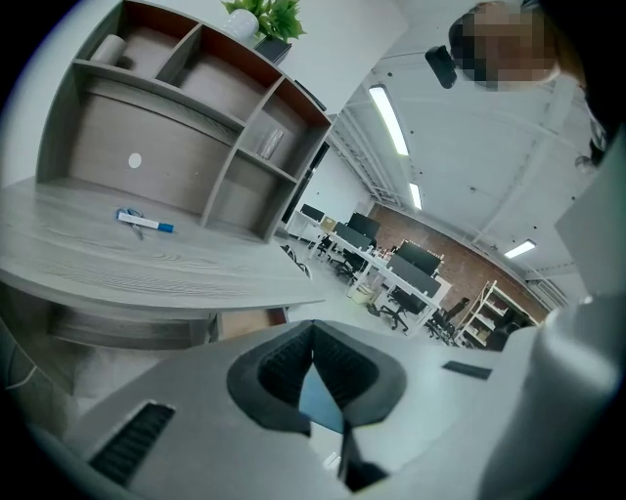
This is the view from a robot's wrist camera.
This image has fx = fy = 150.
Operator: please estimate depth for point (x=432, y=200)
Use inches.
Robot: 124.5 inches
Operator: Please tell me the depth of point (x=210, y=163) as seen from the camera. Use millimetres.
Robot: 419 millimetres
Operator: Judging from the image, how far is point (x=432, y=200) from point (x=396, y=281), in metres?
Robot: 2.963 metres
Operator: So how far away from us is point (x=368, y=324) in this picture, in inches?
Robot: 72.2 inches
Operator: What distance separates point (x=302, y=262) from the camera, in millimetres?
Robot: 2871 millimetres
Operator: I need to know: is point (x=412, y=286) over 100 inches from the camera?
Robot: No
